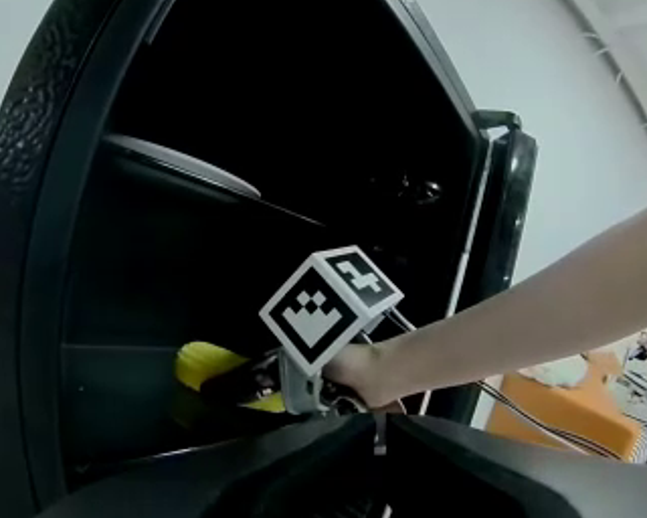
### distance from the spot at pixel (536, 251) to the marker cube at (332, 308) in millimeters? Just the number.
1492

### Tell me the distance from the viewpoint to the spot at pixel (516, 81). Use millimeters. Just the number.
1116

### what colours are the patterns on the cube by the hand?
Black and white

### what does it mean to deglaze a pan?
Loosening browned bits with liquid

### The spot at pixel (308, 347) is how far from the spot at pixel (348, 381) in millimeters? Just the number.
47

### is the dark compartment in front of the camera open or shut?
It's open, with a hand reaching in.

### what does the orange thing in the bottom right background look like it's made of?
Possibly wood or plastic

